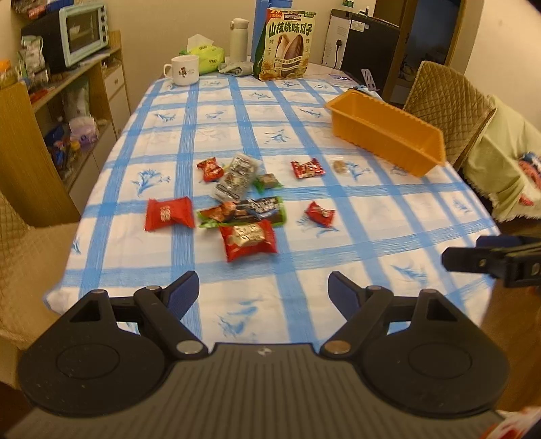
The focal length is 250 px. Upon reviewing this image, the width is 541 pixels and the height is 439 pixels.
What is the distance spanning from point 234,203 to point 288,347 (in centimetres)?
26.3

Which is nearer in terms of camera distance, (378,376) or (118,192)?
(378,376)

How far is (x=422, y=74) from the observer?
87.4cm

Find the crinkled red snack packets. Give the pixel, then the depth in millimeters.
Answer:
(248,239), 280 millimeters

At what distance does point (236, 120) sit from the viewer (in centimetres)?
51.6

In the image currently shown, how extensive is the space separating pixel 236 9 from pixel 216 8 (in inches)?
4.32

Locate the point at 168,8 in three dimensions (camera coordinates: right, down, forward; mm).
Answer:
(-520, -1116, 958)

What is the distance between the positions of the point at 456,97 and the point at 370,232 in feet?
3.053

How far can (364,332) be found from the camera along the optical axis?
0.212 ft

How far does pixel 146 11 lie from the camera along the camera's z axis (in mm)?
934

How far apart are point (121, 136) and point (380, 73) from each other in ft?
4.127

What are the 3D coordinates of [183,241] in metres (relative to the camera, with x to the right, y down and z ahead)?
(-0.100, 0.034, 0.301)

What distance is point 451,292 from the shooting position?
27.6cm

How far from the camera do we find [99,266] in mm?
261

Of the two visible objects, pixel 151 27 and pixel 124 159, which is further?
pixel 151 27

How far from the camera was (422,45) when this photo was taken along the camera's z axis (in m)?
2.900

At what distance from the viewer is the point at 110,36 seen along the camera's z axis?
0.963 meters

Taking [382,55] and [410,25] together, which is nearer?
[382,55]
